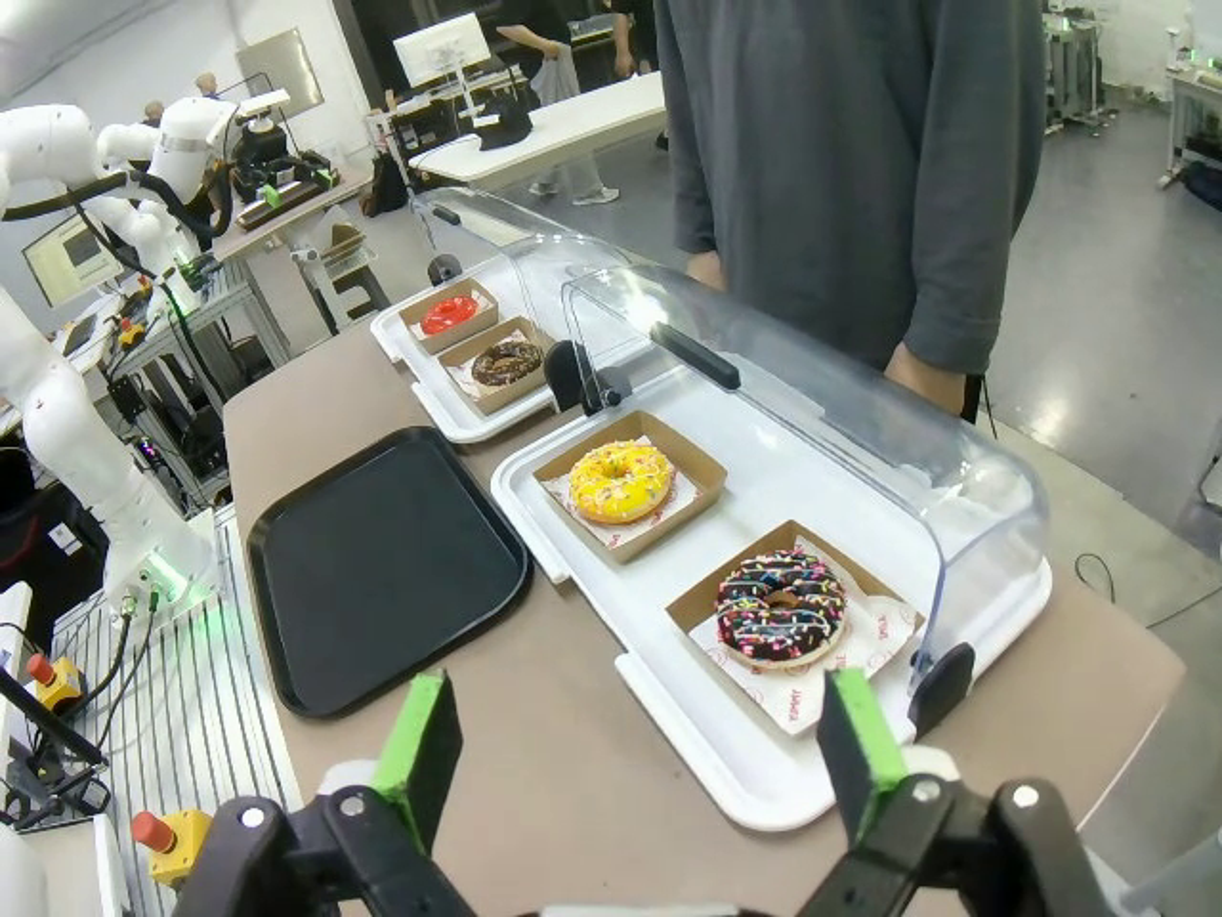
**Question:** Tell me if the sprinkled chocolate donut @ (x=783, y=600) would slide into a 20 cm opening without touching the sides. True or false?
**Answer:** True

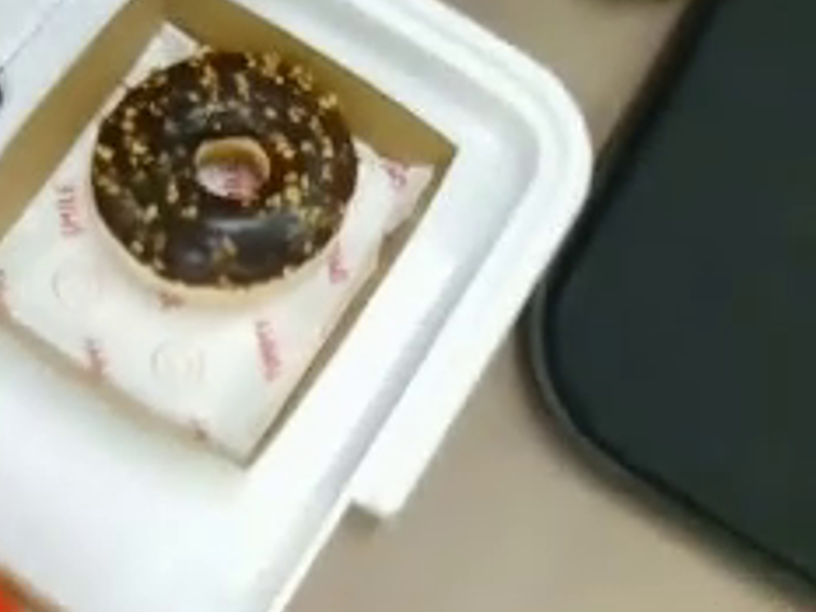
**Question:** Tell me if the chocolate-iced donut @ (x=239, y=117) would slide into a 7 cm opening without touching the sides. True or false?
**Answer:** False

